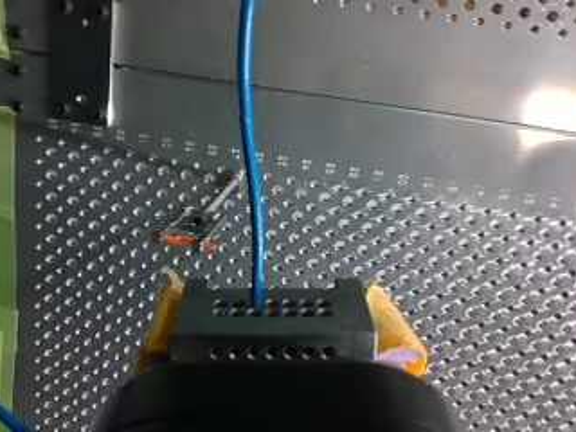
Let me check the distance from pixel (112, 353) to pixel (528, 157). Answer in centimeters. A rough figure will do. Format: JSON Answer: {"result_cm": 41}
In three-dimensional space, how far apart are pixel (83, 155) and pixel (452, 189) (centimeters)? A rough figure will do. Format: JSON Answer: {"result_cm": 31}
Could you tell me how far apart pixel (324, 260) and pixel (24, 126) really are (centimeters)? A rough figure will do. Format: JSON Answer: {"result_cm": 28}
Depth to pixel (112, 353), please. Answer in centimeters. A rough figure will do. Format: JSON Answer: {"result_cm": 52}
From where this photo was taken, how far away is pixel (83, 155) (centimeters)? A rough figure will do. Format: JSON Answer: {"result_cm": 47}
